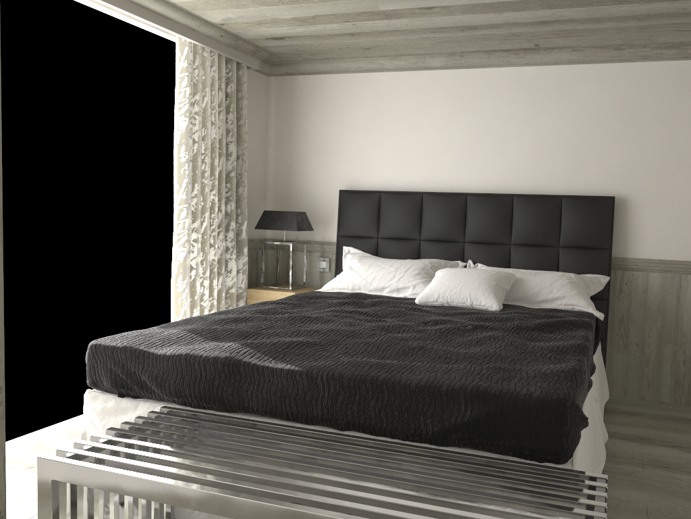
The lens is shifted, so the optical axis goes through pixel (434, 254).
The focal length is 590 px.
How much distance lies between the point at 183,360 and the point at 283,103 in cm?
361

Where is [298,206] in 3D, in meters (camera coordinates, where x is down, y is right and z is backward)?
(-0.46, -1.29, -5.62)

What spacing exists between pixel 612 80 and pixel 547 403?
3.41m

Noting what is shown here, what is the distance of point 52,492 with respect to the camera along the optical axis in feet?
6.47

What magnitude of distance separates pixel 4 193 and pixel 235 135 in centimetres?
188

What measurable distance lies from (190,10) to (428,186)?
2.27 metres

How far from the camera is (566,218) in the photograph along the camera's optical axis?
4.77 metres

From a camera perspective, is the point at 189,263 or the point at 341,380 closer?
the point at 341,380

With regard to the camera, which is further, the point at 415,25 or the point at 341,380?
the point at 415,25

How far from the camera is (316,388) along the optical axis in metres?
2.37

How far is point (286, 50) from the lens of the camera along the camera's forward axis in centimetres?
506

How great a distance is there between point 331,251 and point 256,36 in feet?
6.43

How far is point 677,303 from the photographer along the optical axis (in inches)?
184

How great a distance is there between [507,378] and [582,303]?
198cm

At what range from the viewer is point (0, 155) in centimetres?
62

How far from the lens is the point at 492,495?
1.83 meters

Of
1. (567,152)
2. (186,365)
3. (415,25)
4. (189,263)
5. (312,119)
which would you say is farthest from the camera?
(312,119)

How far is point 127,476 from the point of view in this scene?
1.87 meters

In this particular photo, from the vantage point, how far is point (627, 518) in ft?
9.30

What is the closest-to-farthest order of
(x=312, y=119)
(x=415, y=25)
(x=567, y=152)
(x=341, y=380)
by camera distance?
1. (x=341, y=380)
2. (x=415, y=25)
3. (x=567, y=152)
4. (x=312, y=119)

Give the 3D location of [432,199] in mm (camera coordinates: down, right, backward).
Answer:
(-485, -14, -5110)

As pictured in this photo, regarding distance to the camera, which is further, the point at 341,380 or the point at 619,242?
the point at 619,242

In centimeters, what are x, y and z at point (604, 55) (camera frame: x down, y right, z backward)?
(-157, 135, -466)
